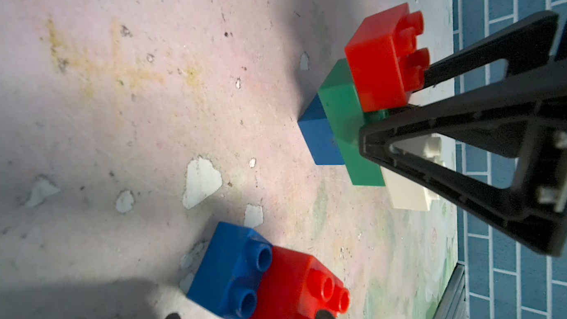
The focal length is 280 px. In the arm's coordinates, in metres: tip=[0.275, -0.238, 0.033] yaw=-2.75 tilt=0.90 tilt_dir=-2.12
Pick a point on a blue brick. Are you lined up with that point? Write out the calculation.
Blue brick: at (238, 258)
Spot straight below the gripper: (244, 313)
Offset right in the image ≈ 0.001 m
Offset up in the image ≈ 0.017 m
Image right, in the arm's axes = (cos(yaw), sin(yaw)) = (cos(-2.75), sin(-2.75)) = (-0.924, -0.382)
Image up, in the arm's axes = (-sin(yaw), cos(yaw)) = (0.382, -0.924)
Move = offset right × image right + offset up × image up = 0.001 × (-0.924, -0.382) + 0.017 × (0.382, -0.924) = (0.006, -0.016) m
Target = tip + move = (0.275, -0.238) + (0.006, -0.016) = (0.281, -0.254) m
Distance to move = √(0.006² + (-0.016)²) = 0.017 m
Lined up (within 0.02 m)? 0.017 < 0.02, so yes
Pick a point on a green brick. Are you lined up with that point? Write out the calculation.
Green brick: at (337, 91)
Spot straight below the gripper: (244, 313)
Offset right in the image ≈ 0.055 m
Offset up in the image ≈ 0.080 m
Image right, in the arm's axes = (cos(yaw), sin(yaw)) = (cos(-2.75), sin(-2.75)) = (-0.924, -0.382)
Image up, in the arm's axes = (-sin(yaw), cos(yaw)) = (0.382, -0.924)
Move = offset right × image right + offset up × image up = 0.055 × (-0.924, -0.382) + 0.080 × (0.382, -0.924) = (-0.020, -0.095) m
Target = tip + move = (0.275, -0.238) + (-0.020, -0.095) = (0.255, -0.333) m
Distance to move = √((-0.020)² + (-0.095)²) = 0.097 m
Lined up (within 0.02 m)? 0.097 ≥ 0.02, so no
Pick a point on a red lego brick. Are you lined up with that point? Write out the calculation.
Red lego brick: at (301, 289)
Spot straight below the gripper: (244, 313)
Offset right in the image ≈ 0.014 m
Offset up in the image ≈ 0.008 m
Image right, in the arm's axes = (cos(yaw), sin(yaw)) = (cos(-2.75), sin(-2.75)) = (-0.924, -0.382)
Image up, in the arm's axes = (-sin(yaw), cos(yaw)) = (0.382, -0.924)
Move = offset right × image right + offset up × image up = 0.014 × (-0.924, -0.382) + 0.008 × (0.382, -0.924) = (-0.010, -0.013) m
Target = tip + move = (0.275, -0.238) + (-0.010, -0.013) = (0.265, -0.251) m
Distance to move = √((-0.010)² + (-0.013)²) = 0.016 m
Lined up (within 0.02 m)? 0.016 < 0.02, so yes
